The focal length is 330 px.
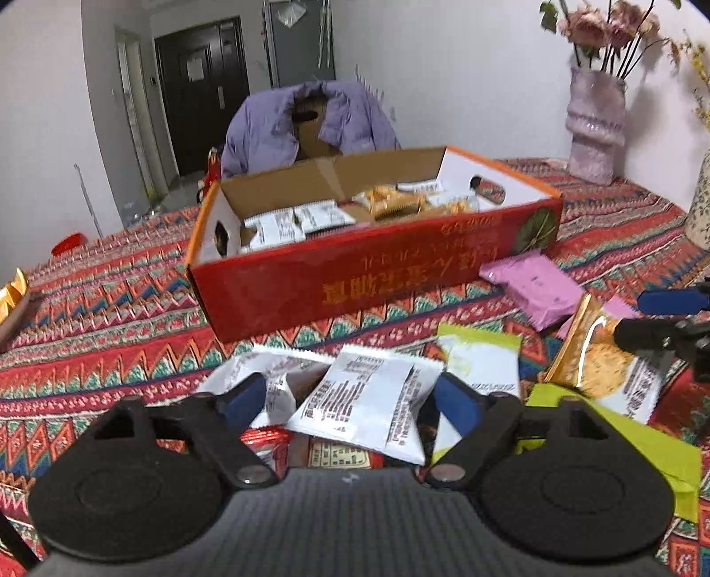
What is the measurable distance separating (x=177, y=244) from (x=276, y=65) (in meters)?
2.60

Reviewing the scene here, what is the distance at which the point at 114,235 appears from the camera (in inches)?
18.25

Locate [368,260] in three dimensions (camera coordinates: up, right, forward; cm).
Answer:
(2.5, 1.1, 22.7)

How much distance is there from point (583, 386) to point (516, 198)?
22.3 cm

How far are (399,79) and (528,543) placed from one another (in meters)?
1.83

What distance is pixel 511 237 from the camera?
0.836 feet

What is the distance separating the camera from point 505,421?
3.16 inches

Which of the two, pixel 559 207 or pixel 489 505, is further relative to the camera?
pixel 559 207

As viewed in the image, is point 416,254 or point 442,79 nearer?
point 416,254

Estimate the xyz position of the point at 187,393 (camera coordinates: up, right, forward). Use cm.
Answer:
(-6.6, -11.2, 19.7)

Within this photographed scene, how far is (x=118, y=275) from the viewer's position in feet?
1.12

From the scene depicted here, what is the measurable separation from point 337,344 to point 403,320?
0.05m

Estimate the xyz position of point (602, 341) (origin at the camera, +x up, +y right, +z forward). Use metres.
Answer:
(-0.027, 0.151, 0.158)

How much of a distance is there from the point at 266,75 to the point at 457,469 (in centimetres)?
459.2

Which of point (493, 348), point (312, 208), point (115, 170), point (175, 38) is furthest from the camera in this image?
point (175, 38)

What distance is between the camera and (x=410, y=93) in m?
1.39

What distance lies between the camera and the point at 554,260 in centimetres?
29.3

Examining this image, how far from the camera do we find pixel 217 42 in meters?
3.04

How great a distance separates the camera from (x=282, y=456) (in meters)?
0.14

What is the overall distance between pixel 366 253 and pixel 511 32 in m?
0.99

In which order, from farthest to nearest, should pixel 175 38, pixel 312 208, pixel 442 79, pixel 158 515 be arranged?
pixel 175 38 > pixel 442 79 > pixel 312 208 > pixel 158 515

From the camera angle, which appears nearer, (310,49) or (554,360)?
(554,360)

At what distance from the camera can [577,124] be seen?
0.47 m
